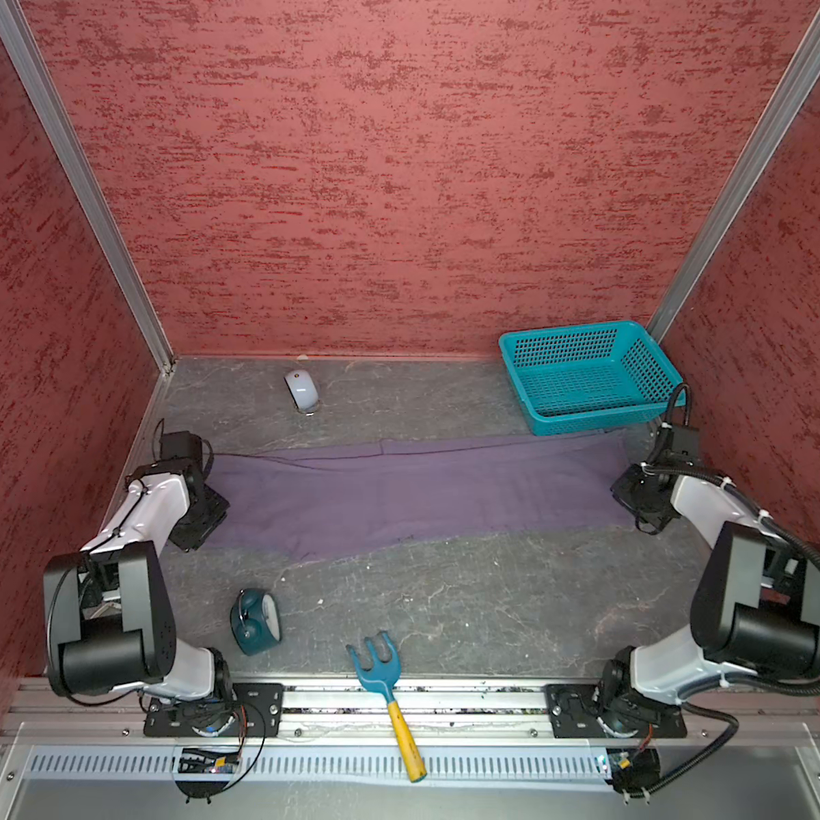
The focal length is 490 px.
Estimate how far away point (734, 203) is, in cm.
93.9
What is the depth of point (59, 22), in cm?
73.9
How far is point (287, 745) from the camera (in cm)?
73.6
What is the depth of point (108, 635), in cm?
44.4
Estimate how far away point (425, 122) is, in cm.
83.1
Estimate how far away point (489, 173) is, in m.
0.91
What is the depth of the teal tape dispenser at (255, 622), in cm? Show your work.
Edge pixels: (255, 590), (255, 654)
Actual span ≈ 9.7 cm
Apparent span = 654 − 590 = 64 px
Distance = focal length × actual span / apparent span = 490 × 9.7 / 64 = 74.3 cm
